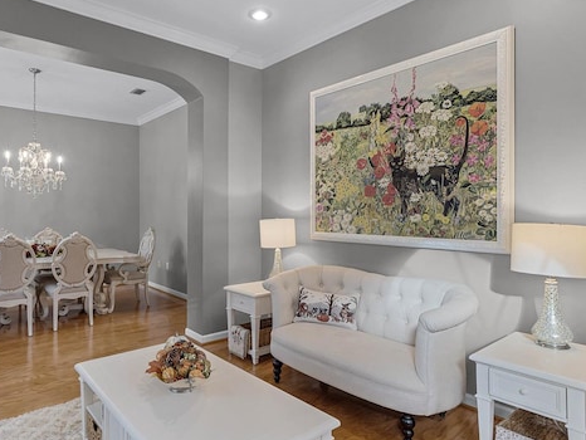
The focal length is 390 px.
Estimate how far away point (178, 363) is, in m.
1.91
